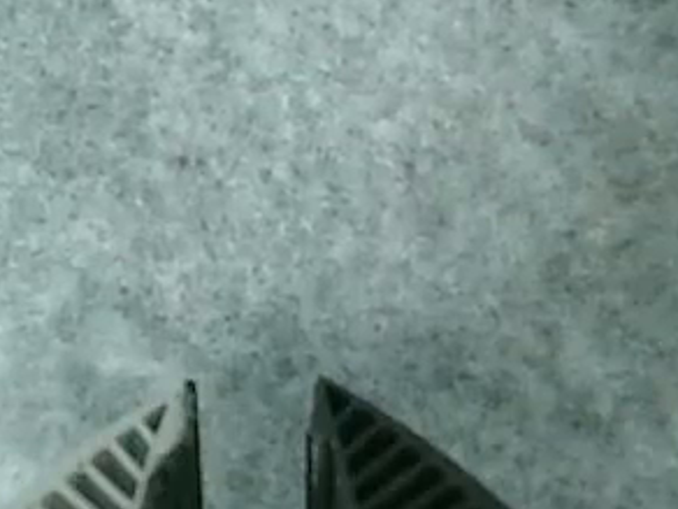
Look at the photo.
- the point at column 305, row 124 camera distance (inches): 5.5
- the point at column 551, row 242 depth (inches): 5.6
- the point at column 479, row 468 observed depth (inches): 5.6
